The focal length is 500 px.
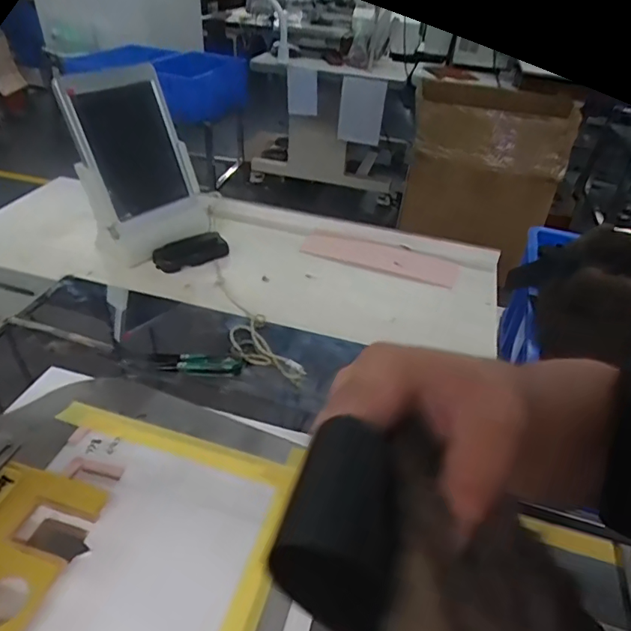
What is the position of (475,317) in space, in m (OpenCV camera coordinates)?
(0.223, 0.003, 0.690)

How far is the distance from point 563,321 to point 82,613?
623 millimetres

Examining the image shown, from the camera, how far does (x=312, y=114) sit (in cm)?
233.7

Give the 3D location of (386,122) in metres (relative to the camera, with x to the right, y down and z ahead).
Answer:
(0.388, -1.057, 2.713)

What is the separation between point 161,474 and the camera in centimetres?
43.8

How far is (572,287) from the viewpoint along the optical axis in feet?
2.140

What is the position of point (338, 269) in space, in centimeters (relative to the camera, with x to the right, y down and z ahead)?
(3.4, -6.9, 74.1)

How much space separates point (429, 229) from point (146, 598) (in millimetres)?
2167

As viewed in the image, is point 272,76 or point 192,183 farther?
point 272,76

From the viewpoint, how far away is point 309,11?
8.186 ft

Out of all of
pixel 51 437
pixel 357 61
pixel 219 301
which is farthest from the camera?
pixel 357 61

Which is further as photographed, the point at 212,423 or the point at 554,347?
the point at 554,347

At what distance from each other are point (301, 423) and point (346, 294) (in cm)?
26.2

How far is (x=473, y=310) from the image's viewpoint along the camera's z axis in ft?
2.277

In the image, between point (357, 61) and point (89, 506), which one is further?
point (357, 61)

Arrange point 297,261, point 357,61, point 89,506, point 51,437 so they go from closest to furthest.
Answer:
point 89,506 < point 51,437 < point 297,261 < point 357,61

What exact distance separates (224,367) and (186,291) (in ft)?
0.553

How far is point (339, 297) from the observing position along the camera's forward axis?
698 millimetres

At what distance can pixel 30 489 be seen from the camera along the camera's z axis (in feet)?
1.290

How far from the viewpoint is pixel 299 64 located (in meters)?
2.123

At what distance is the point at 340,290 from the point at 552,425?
1.322 ft

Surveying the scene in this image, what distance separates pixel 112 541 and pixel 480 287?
573 millimetres

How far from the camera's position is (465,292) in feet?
2.332
